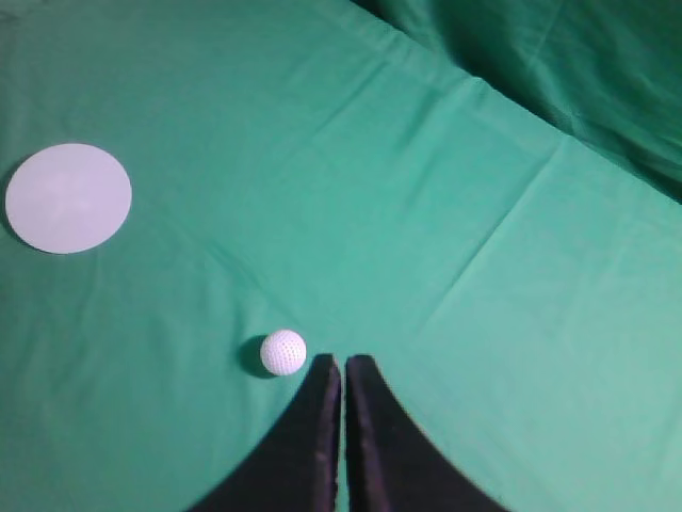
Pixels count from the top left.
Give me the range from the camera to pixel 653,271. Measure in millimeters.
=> ~532 millimeters
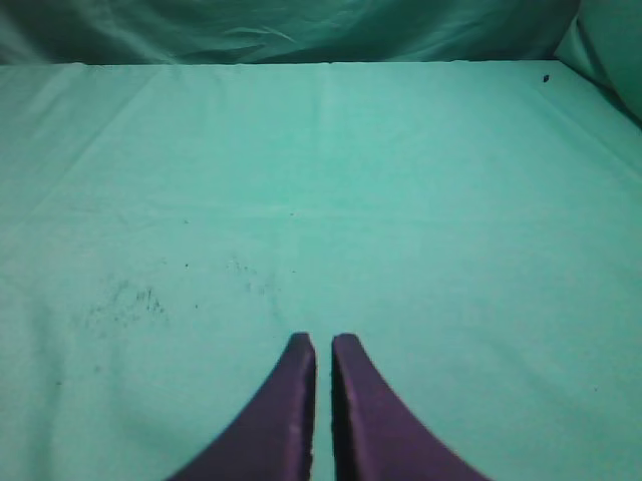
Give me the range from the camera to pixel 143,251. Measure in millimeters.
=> ~373 millimeters
